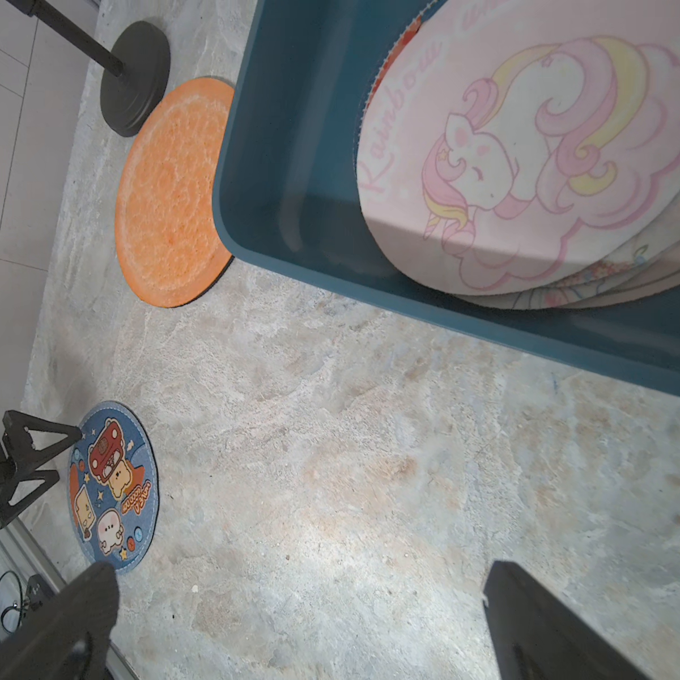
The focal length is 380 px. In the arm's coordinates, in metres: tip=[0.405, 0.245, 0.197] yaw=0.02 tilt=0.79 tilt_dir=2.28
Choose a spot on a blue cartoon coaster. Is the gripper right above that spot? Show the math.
Blue cartoon coaster: at (114, 473)
Going straight down, the gripper lands at: (454, 474)
Gap right in the picture ≈ -0.377 m
Gap up in the picture ≈ -0.033 m
Picture right, in the arm's axes = (cos(yaw), sin(yaw)) = (cos(0.02), sin(0.02)) = (1.000, 0.020)
Picture up, in the arm's axes = (-sin(yaw), cos(yaw)) = (-0.020, 1.000)
Move = gap right × picture right + gap up × picture up = -0.377 × (1.000, 0.020) + (-0.033) × (-0.020, 1.000) = (-0.376, -0.041) m
New position = tip + move = (0.405, 0.245) + (-0.376, -0.041) = (0.029, 0.204) m
Length of the move = √((-0.376)² + (-0.041)²) = 0.378 m
Lined up (within 0.02 m)? 0.378 ≥ 0.02, so no
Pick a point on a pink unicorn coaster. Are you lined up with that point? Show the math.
Pink unicorn coaster: at (545, 114)
Going straight down, the gripper lands at: (454, 474)
Gap right in the picture ≈ 0.061 m
Gap up in the picture ≈ 0.188 m
Picture right, in the arm's axes = (cos(yaw), sin(yaw)) = (cos(0.02), sin(0.02)) = (1.000, 0.020)
Picture up, in the arm's axes = (-sin(yaw), cos(yaw)) = (-0.020, 1.000)
Move = gap right × picture right + gap up × picture up = 0.061 × (1.000, 0.020) + 0.188 × (-0.020, 1.000) = (0.057, 0.189) m
New position = tip + move = (0.405, 0.245) + (0.057, 0.189) = (0.462, 0.434) m
Length of the move = √(0.057² + 0.189²) = 0.197 m
Lined up (within 0.02 m)? 0.197 ≥ 0.02, so no
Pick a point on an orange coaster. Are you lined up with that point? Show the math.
Orange coaster: at (171, 251)
Going straight down, the gripper lands at: (454, 474)
Gap right in the picture ≈ -0.273 m
Gap up in the picture ≈ 0.191 m
Picture right, in the arm's axes = (cos(yaw), sin(yaw)) = (cos(0.02), sin(0.02)) = (1.000, 0.020)
Picture up, in the arm's axes = (-sin(yaw), cos(yaw)) = (-0.020, 1.000)
Move = gap right × picture right + gap up × picture up = -0.273 × (1.000, 0.020) + 0.191 × (-0.020, 1.000) = (-0.277, 0.186) m
New position = tip + move = (0.405, 0.245) + (-0.277, 0.186) = (0.128, 0.431) m
Length of the move = √((-0.277)² + 0.186²) = 0.334 m
Lined up (within 0.02 m)? 0.334 ≥ 0.02, so no
